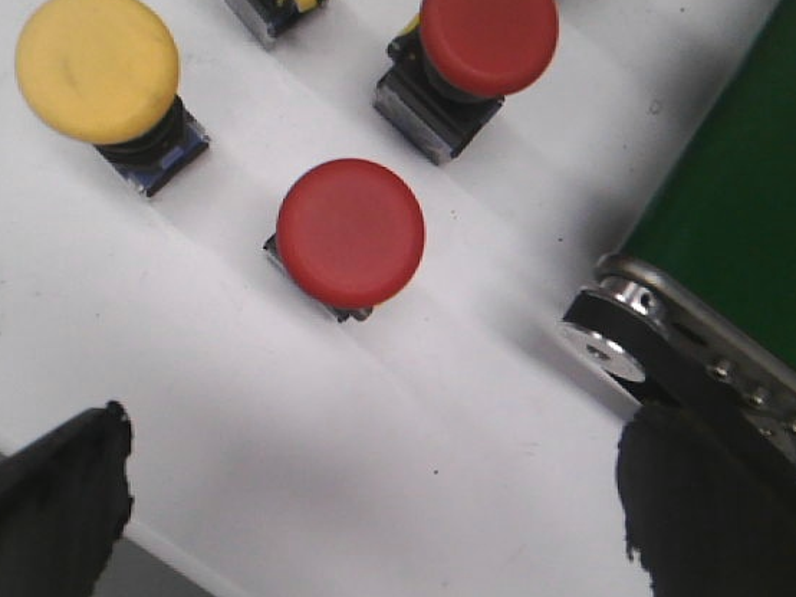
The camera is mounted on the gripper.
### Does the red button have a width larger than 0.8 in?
Yes.

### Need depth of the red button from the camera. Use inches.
7 in.

